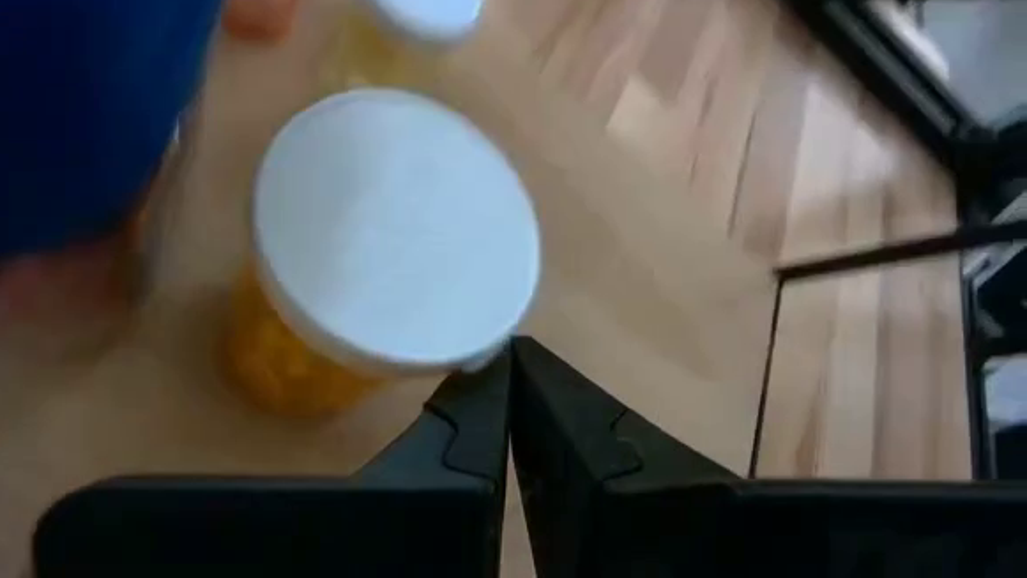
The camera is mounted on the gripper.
<question>I'm about to grab the white cap at (396, 232). How wide is it? Use a full sentence.</question>
<answer>In reality, the white cap at (396, 232) is 4.3 centimetres wide.</answer>
<question>What's the depth of the white cap at (396, 232) in this frame? Use a full sentence.</question>
<answer>The estimated depth of the white cap at (396, 232) from the camera is 8.2 centimetres.</answer>
